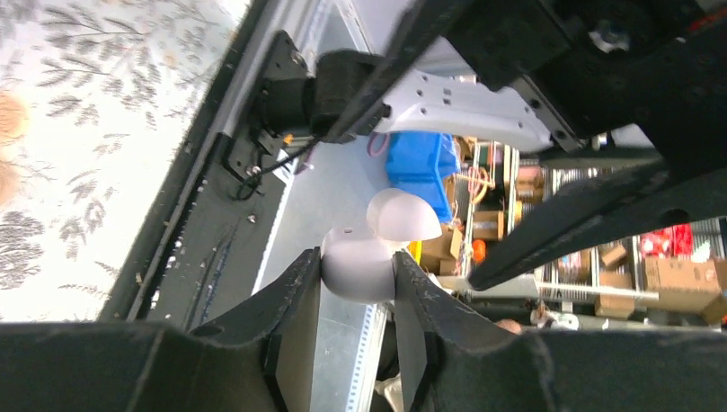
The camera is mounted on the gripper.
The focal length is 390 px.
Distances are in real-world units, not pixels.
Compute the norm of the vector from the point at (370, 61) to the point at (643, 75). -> 10.8 inches
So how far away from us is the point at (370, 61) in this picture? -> 14.9 inches
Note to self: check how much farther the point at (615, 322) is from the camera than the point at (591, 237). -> 129.4 inches
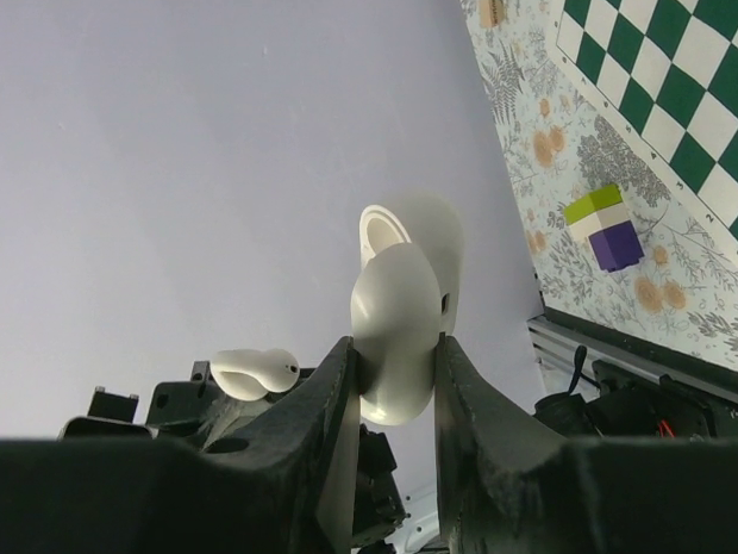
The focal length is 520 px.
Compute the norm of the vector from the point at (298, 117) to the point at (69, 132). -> 12.7 inches
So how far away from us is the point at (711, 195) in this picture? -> 15.0 inches
